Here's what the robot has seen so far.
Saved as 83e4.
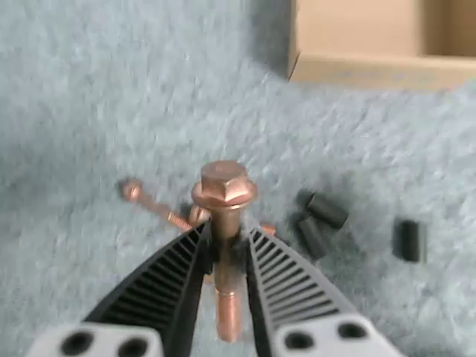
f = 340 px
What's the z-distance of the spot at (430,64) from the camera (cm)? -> 26.2 cm
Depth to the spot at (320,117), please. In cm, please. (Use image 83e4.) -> 29.5 cm
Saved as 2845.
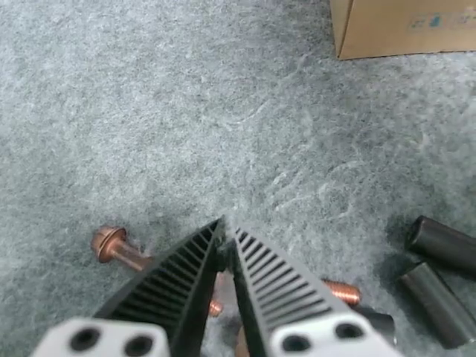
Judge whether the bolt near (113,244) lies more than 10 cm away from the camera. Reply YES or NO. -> YES
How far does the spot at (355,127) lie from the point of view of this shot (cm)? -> 18.7 cm
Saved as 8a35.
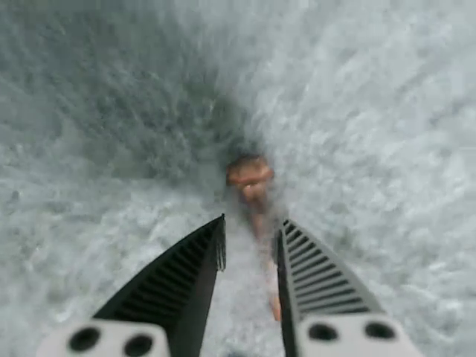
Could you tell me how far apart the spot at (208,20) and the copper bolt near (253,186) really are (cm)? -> 7.2 cm
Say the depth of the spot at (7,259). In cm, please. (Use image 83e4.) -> 28.7 cm
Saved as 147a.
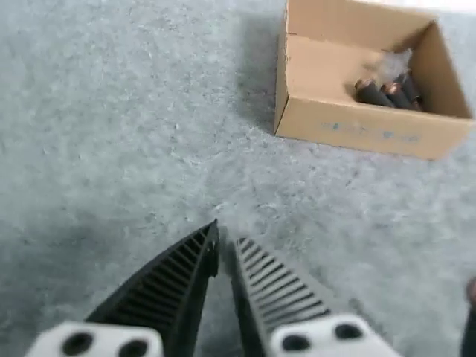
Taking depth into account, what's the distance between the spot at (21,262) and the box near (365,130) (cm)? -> 26.2 cm
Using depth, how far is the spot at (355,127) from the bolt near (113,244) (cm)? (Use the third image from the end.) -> 14.4 cm
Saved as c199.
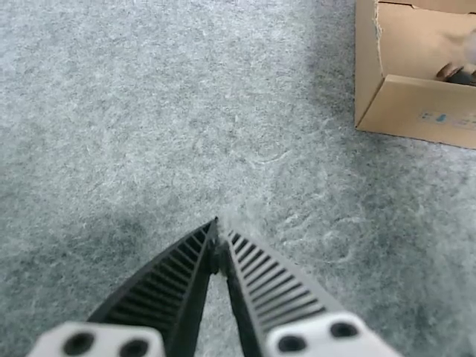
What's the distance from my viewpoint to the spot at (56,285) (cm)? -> 18.3 cm
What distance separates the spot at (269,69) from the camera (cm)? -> 26.1 cm
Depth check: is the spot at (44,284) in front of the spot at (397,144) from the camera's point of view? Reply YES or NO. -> YES
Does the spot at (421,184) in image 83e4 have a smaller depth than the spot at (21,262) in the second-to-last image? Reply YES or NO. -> NO
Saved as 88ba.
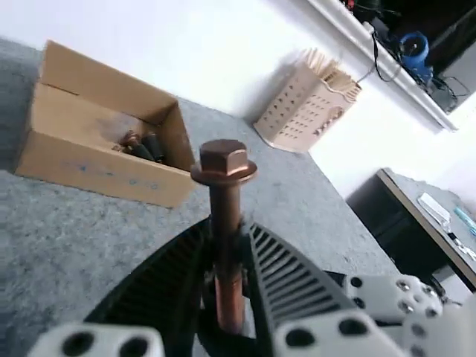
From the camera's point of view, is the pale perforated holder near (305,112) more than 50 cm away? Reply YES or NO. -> YES
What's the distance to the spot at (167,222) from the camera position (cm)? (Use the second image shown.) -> 18.2 cm
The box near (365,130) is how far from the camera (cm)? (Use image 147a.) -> 27.2 cm
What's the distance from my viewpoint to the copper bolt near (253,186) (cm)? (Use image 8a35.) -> 13.4 cm
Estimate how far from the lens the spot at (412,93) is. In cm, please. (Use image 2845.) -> 19.0 cm
